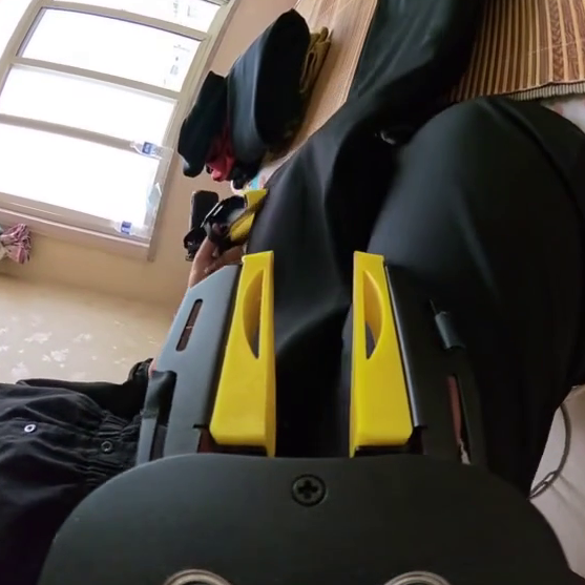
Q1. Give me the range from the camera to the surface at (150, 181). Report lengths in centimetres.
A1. 149.4 cm

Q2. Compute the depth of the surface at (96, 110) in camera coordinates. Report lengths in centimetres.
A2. 127.8 cm

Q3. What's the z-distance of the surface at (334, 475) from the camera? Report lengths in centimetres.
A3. 5.1 cm

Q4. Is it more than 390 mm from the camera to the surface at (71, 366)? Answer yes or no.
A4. yes

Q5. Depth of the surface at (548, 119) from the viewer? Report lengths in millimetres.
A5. 108 mm

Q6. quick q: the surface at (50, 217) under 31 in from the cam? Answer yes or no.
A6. no

